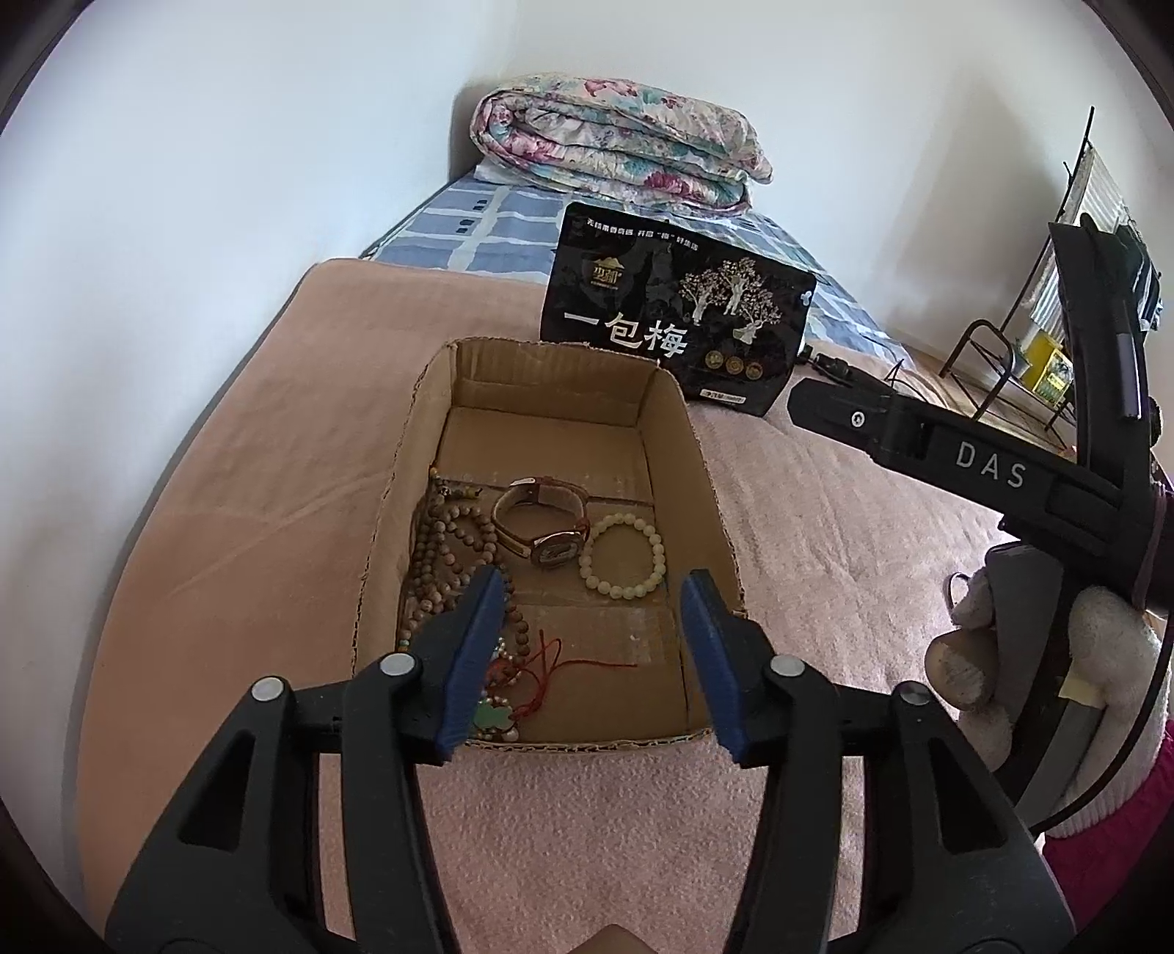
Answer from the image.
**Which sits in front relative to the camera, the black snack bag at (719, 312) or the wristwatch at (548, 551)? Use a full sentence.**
In the comparison between the black snack bag at (719, 312) and the wristwatch at (548, 551), the closer to the camera is the wristwatch.

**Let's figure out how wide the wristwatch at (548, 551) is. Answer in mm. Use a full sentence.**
The breadth of the wristwatch at (548, 551) is about 61mm.

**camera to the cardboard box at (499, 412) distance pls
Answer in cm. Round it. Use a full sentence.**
In camera coordinates, the cardboard box at (499, 412) has a depth of 35cm.

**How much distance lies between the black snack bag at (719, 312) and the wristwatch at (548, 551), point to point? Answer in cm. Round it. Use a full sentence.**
Between the black snack bag at (719, 312) and the wristwatch at (548, 551), the distance is 26cm.

